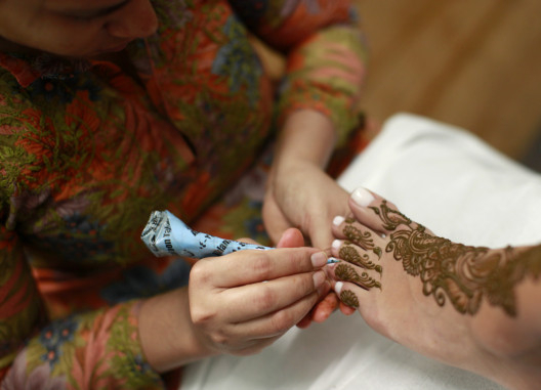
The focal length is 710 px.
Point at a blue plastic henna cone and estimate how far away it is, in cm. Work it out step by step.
Location: (189, 239)
Edge pixels: (143, 230), (336, 261)
Apparent span = √((336 - 143)² + (261 - 230)²) = 195 px
Physical span ≈ 12.5 cm
Distance from the camera = focal length × physical span / apparent span = 710 × 12.5 / 195 = 45.5 cm
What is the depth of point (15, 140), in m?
0.455
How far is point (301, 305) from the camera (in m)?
0.462
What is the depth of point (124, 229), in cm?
51.8
